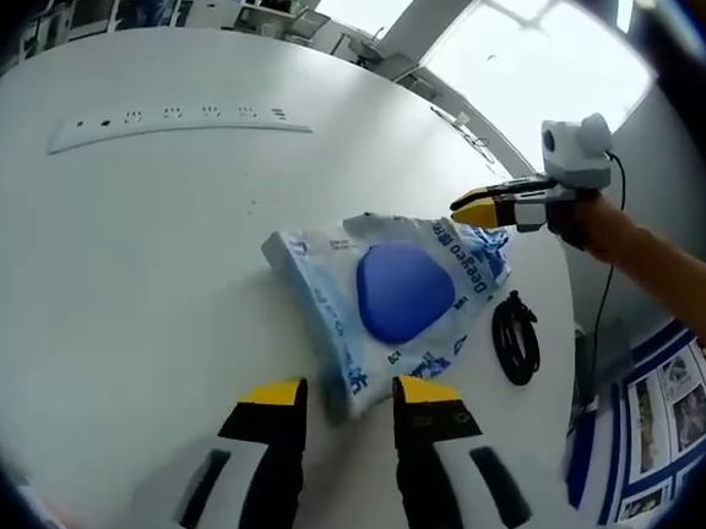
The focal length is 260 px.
**Is the spot at x=510, y=239 farther from the camera than the bag @ x=398, y=300? Return a boolean.**
True

**How far would I have to move to get from the bag @ x=398, y=300 to the spot at x=400, y=200 in a straight line?**
0.147 m

**Would you say the spot at x=271, y=349 is behind the spot at x=262, y=92, depth-wise, from the camera's view? Return a boolean.**
False

**In this picture, how far from the camera is the spot at x=259, y=345?**
0.123 m

**Tell me how far into the scene the spot at x=419, y=317 sits, measured from the camera.**
0.180 m

**What's the difference between how far the spot at x=400, y=200 is and how far the spot at x=374, y=239 is from the camera?**
0.084 m

